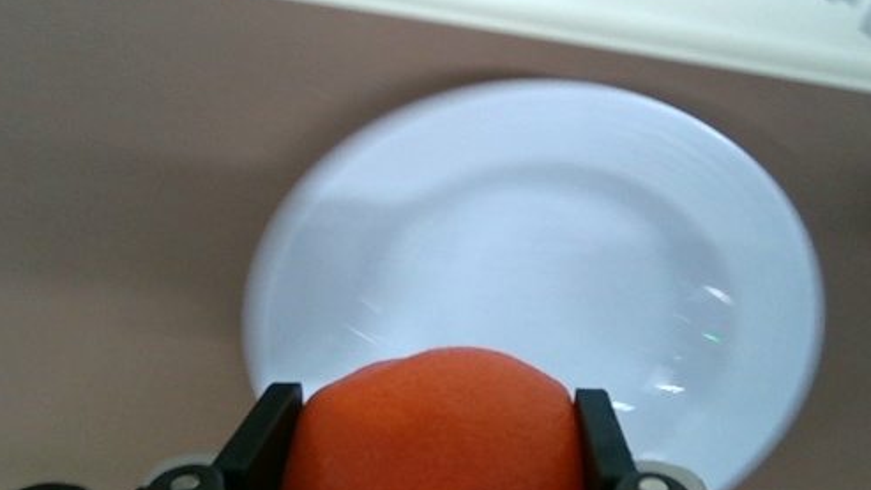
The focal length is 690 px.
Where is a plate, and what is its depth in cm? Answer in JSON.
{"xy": [571, 227], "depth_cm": 27.5}
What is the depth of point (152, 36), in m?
0.25
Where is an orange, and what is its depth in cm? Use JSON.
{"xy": [433, 485], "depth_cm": 12.2}
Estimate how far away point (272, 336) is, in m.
0.27
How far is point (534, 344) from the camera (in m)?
0.29
